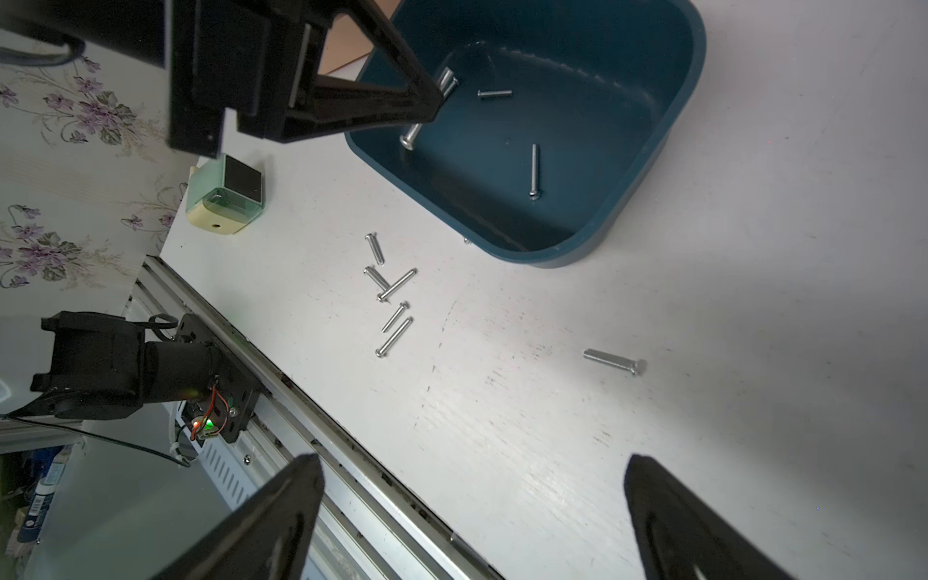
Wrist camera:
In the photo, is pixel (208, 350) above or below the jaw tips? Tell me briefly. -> Pixel (208, 350) appears above the jaw tips in the photo.
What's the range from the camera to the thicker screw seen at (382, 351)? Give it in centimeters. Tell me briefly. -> That's 29.3 cm.
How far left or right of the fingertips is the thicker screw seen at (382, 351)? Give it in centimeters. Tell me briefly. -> 7.6 cm to the left, roughly.
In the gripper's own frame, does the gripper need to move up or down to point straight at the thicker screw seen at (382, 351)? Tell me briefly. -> Go down.
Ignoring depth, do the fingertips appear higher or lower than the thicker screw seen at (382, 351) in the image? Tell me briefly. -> In the image, the fingertips appear lower than the thicker screw seen at (382, 351).
